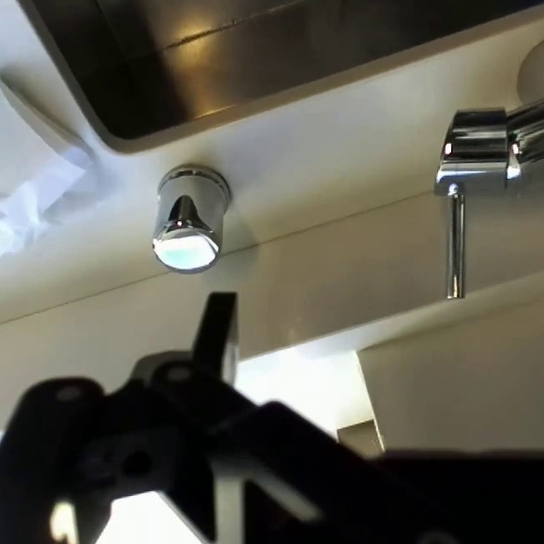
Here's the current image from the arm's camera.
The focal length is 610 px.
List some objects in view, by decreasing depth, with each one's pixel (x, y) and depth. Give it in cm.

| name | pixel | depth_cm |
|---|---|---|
| chrome cylindrical cap | [193, 202] | 36.6 |
| chrome cylindrical cap | [475, 157] | 32.7 |

